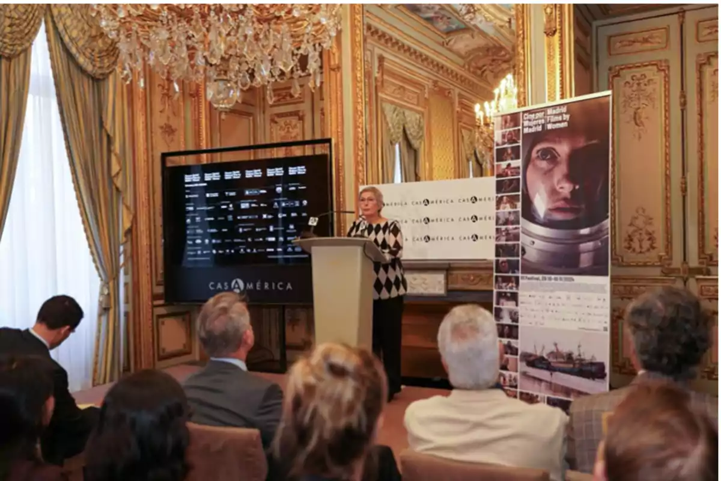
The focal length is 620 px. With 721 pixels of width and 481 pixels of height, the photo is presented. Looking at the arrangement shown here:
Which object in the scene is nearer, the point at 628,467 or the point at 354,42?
the point at 628,467

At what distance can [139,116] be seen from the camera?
222 inches

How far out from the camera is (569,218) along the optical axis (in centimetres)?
337

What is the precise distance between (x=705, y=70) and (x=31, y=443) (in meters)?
5.20

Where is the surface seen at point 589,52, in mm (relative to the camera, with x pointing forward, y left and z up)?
(5137, -1886, 1550)

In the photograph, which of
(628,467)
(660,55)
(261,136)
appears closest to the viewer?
(628,467)

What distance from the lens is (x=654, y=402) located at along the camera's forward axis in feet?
3.10

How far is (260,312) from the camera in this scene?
6301 millimetres

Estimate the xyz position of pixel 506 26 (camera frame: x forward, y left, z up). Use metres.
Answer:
(4.89, -1.15, 1.67)

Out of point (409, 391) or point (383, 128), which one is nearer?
point (409, 391)

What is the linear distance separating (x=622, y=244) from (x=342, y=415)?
4.53m

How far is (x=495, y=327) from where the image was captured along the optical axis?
1793 millimetres

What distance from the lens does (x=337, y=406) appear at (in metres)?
1.24

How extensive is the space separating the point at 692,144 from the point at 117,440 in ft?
16.2

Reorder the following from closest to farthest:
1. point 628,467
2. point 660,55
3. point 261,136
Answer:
point 628,467 → point 660,55 → point 261,136

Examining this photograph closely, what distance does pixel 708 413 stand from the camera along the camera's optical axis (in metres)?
1.10

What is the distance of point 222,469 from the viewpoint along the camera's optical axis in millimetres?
1729

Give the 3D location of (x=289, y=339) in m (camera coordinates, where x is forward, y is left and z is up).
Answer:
(6.13, 0.69, -0.97)

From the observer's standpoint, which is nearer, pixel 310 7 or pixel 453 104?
pixel 310 7

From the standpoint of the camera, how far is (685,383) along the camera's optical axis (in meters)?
1.79

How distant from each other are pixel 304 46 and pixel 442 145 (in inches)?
59.5

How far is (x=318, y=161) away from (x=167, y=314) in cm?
212

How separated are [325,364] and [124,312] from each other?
15.6 ft
